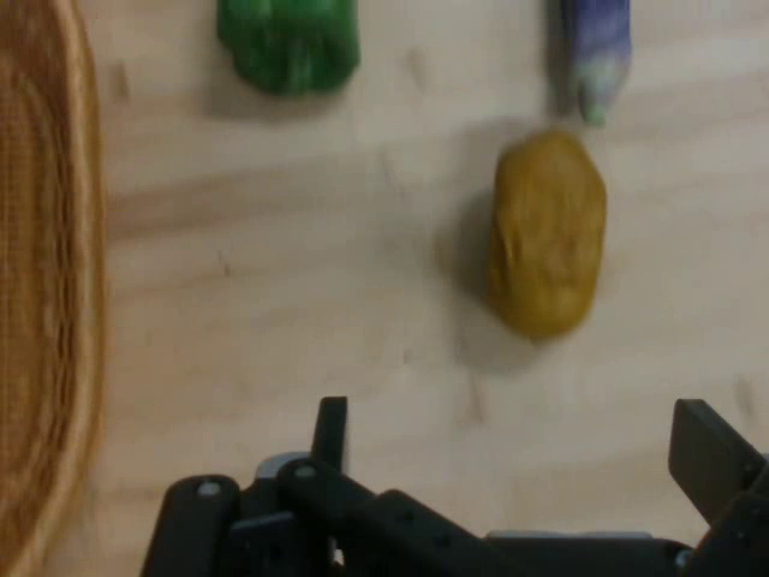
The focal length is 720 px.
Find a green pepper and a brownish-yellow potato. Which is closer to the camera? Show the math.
Green pepper: at (287, 42), depth ~ 34.0 cm
Brownish-yellow potato: at (547, 233), depth ~ 30.7 cm
Compare the depths: 30.7 < 34.0
Closer: brownish-yellow potato
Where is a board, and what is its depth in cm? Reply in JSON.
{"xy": [299, 302], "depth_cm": 35.6}
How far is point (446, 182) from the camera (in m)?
0.365
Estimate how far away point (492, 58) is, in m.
0.375
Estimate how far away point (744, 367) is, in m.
0.344
